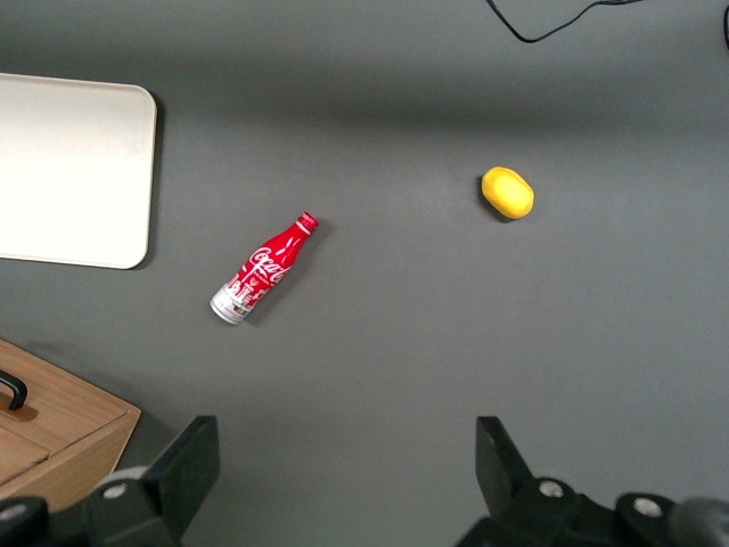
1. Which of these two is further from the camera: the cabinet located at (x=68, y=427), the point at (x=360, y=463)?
point at (x=360, y=463)
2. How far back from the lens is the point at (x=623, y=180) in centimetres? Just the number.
64.9
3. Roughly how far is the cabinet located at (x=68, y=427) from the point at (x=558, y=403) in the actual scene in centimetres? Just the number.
68.6
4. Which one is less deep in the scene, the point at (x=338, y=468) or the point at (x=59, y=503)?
point at (x=59, y=503)
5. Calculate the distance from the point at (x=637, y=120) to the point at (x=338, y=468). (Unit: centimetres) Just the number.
69.1
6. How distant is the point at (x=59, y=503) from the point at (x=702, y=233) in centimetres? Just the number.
95.6
